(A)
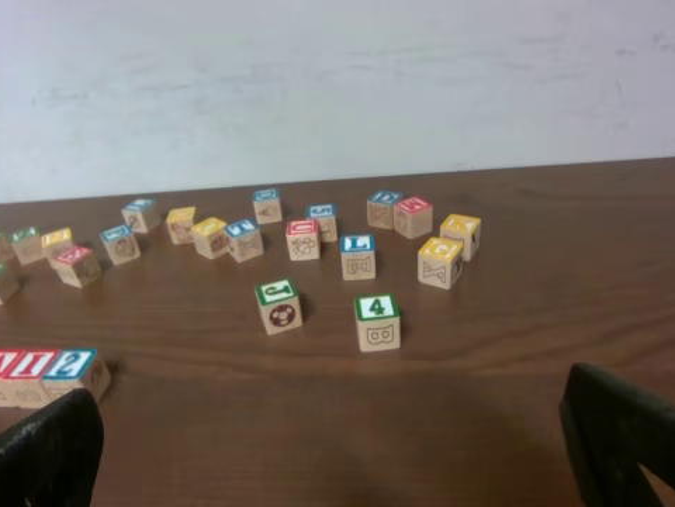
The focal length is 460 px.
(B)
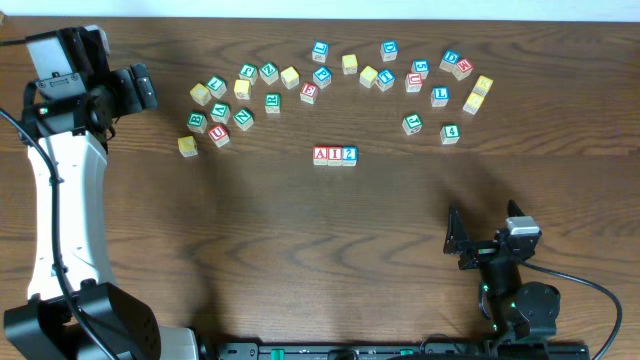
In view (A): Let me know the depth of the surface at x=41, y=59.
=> ~54.3 centimetres
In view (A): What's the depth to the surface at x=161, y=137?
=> ~59.3 centimetres
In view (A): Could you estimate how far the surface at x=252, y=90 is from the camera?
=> ~55.8 centimetres
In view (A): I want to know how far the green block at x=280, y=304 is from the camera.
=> ~35.8 centimetres
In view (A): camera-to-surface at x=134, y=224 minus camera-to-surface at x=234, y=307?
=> ~13.2 centimetres
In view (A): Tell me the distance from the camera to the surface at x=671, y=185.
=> ~51.8 centimetres
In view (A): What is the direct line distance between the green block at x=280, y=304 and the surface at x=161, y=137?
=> ~35.9 centimetres
